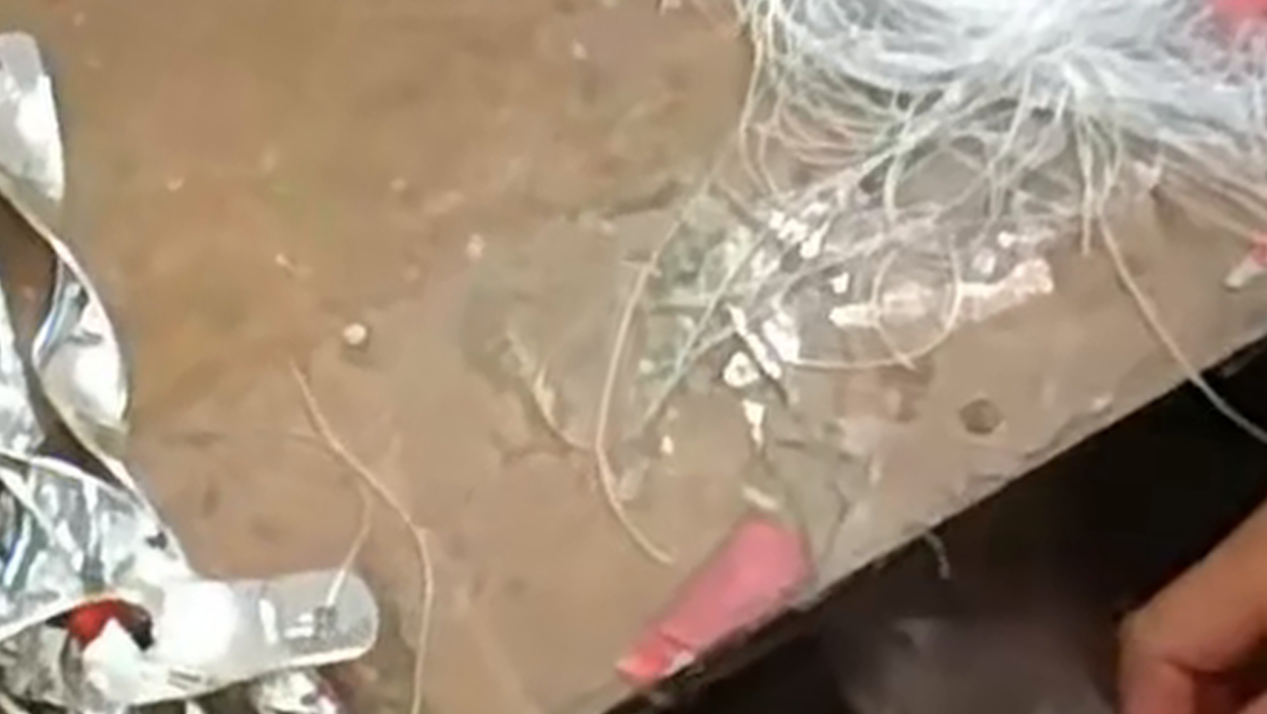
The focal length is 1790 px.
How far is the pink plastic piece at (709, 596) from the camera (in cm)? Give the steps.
Endpoints: (790, 525), (643, 687)
Real size ≈ 4.8 cm
Apparent size = √((790 - 643)² + (687 - 525)²) = 219 px
Distance from the camera = focal length × real size / apparent size = 1790 × 4.8 / 219 = 39.2 cm
